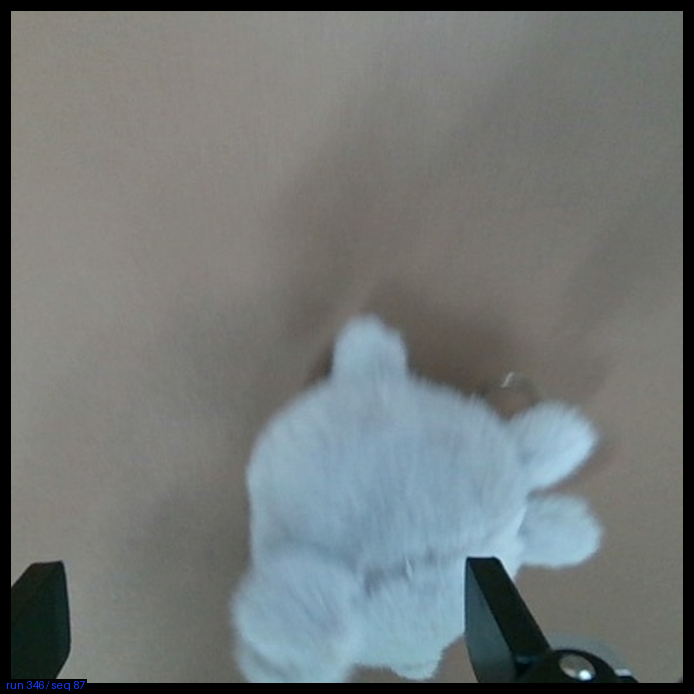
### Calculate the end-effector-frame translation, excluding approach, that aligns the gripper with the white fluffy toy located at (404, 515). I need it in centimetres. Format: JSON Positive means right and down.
{"right_cm": 3.8, "down_cm": -0.2}

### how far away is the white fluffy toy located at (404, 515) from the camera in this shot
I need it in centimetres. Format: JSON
{"answer_cm": 19.4}

